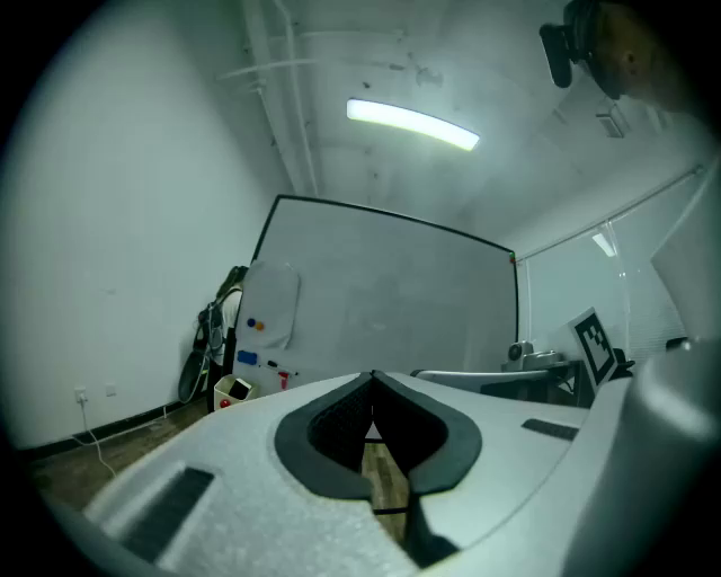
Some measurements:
1. Which is nearer to the camera, would you say: the spot at [358, 163] or the small box at [233, 391]?
small box at [233, 391]
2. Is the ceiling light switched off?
No, the ceiling light is on.
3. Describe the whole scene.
The view is through a fisheye lens, with a pale gripper body and its dark jaws filling the bottom of the picture. Behind it is a room with a big dark-framed whiteboard, a bare wall on the left with some bags hanging near the board, and a long bright light on the ceiling. On the right are a card with a black-and-white square marker and some glass panels, and part of a person's head shows in the top corner.
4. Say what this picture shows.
A wide-angle view from a gripper with dark jaws shows a room with a large whiteboard, white walls and a lit ceiling light.
